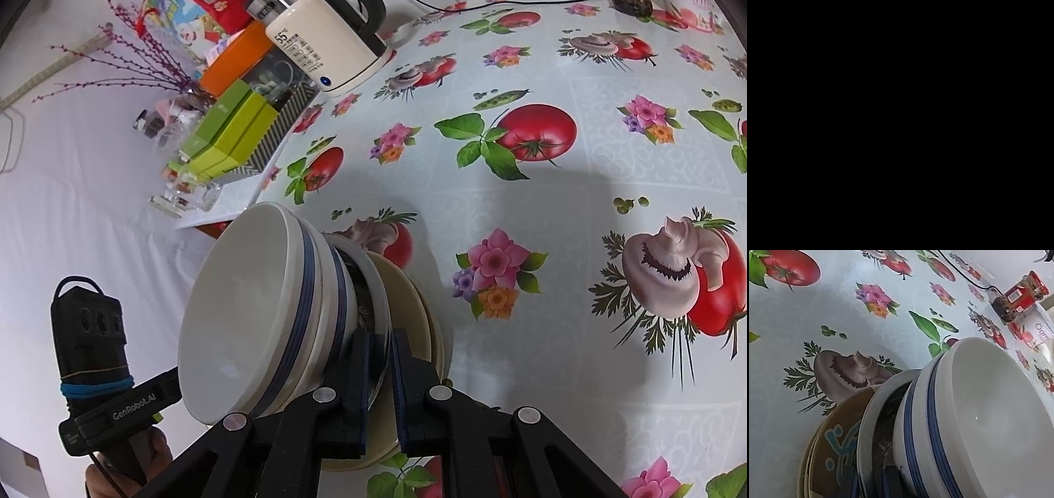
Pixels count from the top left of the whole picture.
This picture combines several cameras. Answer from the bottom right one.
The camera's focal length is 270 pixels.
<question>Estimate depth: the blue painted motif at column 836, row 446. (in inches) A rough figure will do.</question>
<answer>6 in</answer>
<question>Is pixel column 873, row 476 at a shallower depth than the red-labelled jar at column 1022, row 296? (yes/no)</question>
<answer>yes</answer>
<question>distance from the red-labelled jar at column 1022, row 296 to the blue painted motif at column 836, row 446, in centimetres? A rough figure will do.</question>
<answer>55 cm</answer>
